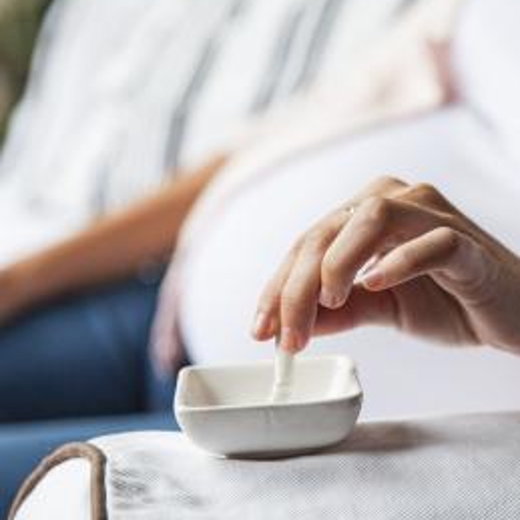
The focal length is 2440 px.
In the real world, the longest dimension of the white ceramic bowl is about 0.09 m.
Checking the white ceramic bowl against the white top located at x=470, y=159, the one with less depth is the white ceramic bowl.
